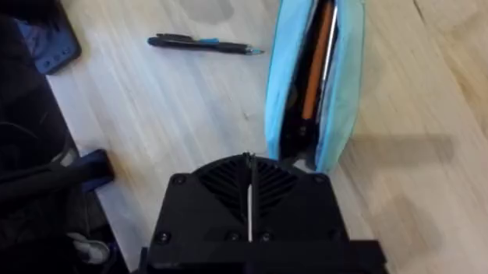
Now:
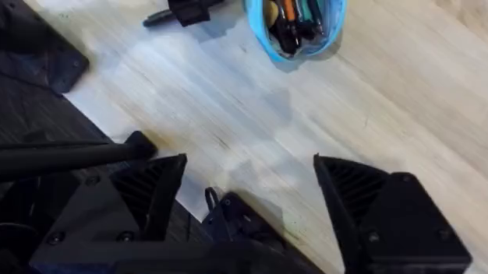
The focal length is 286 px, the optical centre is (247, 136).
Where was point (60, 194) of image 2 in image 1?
hidden
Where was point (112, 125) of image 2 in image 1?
[80, 131]
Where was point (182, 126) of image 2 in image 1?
[148, 166]
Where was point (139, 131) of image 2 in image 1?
[104, 151]
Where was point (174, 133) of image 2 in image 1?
[137, 169]
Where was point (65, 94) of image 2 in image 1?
[46, 75]
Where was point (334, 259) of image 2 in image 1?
out of view
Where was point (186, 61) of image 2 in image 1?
[178, 99]
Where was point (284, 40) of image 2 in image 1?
[288, 136]
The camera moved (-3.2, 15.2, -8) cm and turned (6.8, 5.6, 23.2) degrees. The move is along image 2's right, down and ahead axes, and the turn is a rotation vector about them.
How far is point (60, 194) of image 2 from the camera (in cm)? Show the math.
Same point in image 1: hidden, so can't triangulate
Depth by eye: about 141.8 cm
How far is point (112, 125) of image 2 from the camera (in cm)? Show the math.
Same point in image 1: (80, 131)
Lens distortion: small
Without the rotation = (80, 131) rotated by (-6.8, -5.6, -23.2) degrees = (57, 243)
Parallax in y = 243 - 125 = 118 px
Pixels from centre = 243 - 136 = 107 px
Depth = (focal length * move down - pixels from centre * move ahead) / parallax = (286 * 15.2 - 107 * (-8)) / 118 = (4347.2 - (-856)) / 118 = 5203.2 / 118 = 44.1 cm
